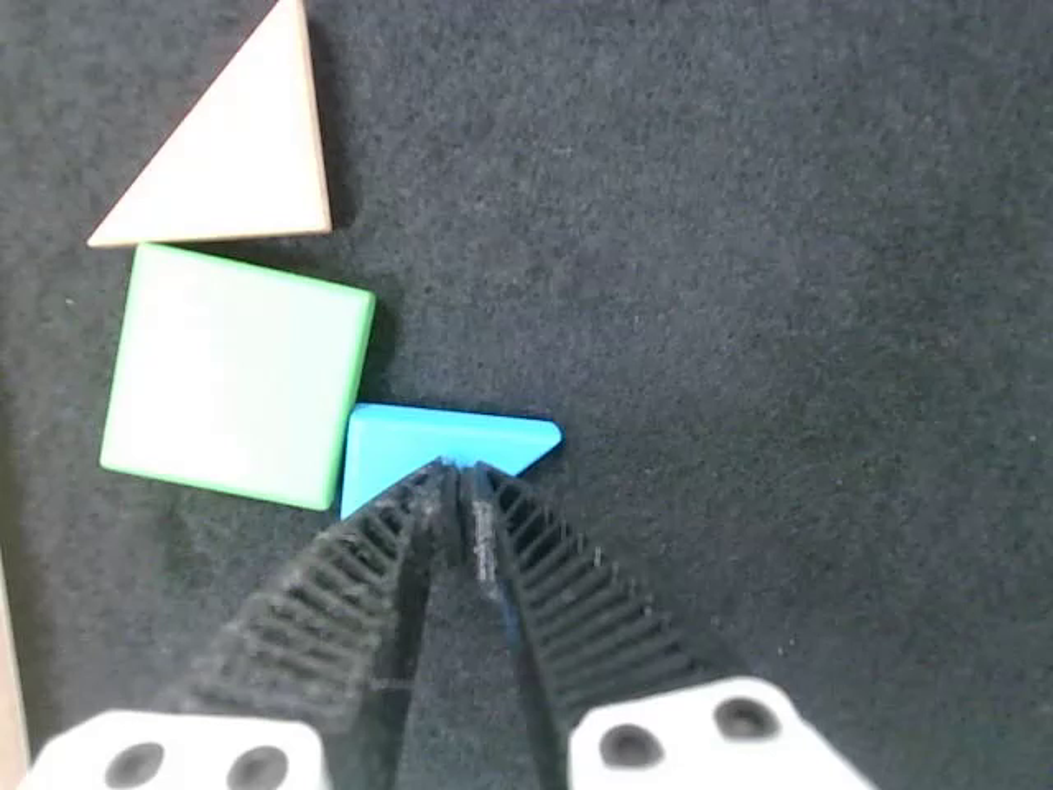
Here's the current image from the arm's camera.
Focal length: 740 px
A gripper closing on the green square needs an opening of about 4 cm.
The camera depth at the tan triangle located at (231, 155) is 12 cm.
Relative to the camera, the green square sits at a depth of 12 cm.
The real-world distance between the light blue triangle located at (494, 440) and the tan triangle located at (231, 155) is approximately 6 cm.
